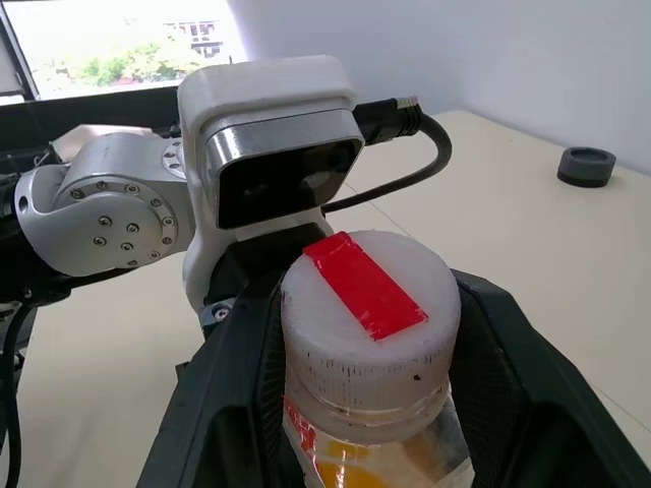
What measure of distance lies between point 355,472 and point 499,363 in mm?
61

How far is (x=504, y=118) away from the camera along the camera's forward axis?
763 millimetres

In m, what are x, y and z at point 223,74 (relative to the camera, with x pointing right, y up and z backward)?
(-0.024, 0.042, -0.101)

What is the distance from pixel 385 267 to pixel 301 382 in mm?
29

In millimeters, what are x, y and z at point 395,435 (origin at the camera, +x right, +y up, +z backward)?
(16, -40, -83)

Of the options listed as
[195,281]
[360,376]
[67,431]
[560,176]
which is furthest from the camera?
[560,176]

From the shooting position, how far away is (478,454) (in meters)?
0.070

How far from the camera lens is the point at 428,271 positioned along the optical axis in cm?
8.3

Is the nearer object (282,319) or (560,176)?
(282,319)

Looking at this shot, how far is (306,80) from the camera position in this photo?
10.2 cm

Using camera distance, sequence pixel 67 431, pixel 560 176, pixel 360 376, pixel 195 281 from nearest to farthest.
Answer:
1. pixel 360 376
2. pixel 195 281
3. pixel 67 431
4. pixel 560 176

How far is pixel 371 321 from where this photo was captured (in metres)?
0.074

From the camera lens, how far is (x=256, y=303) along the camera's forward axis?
7.7cm

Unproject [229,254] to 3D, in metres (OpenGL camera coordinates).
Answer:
(-0.031, -0.004, -0.142)

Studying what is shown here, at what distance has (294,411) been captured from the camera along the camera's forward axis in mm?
98

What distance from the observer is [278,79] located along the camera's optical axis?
0.101 m

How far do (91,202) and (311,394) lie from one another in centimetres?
14.7

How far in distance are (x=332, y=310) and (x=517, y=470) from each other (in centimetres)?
4.0

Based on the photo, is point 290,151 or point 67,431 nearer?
point 290,151

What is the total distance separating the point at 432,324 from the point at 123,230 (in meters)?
0.163

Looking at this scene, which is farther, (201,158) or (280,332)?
(201,158)

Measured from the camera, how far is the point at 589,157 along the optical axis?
559 mm
